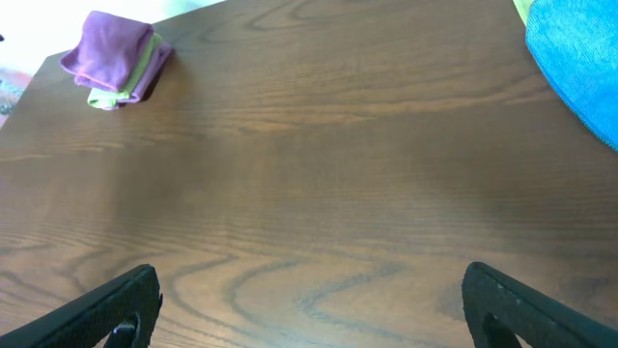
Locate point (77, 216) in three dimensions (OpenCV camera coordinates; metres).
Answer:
(-0.389, 0.074, 0.528)

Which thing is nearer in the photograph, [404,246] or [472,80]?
[404,246]

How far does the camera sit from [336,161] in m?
0.386

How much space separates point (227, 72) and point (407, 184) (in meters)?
0.373

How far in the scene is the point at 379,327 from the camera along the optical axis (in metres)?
0.292

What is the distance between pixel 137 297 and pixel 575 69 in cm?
42.8

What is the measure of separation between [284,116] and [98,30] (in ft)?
1.317

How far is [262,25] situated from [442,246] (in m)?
0.482

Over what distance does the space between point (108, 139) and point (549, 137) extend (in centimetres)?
68.3

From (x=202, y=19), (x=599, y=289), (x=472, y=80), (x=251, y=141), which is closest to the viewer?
(x=599, y=289)

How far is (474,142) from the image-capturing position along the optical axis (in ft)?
1.094

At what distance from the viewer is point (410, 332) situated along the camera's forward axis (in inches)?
11.05

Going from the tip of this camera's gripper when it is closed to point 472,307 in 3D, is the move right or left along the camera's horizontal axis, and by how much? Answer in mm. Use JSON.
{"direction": "right", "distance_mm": 47}

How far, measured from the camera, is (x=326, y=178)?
1.253 ft

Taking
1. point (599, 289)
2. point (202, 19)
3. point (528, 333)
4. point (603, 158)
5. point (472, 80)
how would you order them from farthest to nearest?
point (202, 19)
point (472, 80)
point (603, 158)
point (599, 289)
point (528, 333)

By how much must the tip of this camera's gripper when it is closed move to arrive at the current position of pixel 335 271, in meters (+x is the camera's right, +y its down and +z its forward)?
(0.031, 0.069, 0.235)

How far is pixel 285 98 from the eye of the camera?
1.530 ft

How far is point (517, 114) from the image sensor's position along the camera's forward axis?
1.081ft

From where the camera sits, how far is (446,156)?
1.110 ft

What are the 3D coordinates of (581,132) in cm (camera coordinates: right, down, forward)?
(26.6, -3.8, 29.9)

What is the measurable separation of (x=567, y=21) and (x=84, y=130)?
0.805 m

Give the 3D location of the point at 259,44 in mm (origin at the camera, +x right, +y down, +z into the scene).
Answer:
(-82, -224, 547)

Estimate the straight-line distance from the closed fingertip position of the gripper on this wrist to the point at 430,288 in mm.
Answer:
239

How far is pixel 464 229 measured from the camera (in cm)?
30.1

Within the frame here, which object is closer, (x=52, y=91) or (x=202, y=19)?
(x=202, y=19)

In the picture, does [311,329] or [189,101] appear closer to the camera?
[311,329]

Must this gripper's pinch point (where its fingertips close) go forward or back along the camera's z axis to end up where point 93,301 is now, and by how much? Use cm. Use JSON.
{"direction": "back", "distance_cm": 2.3}
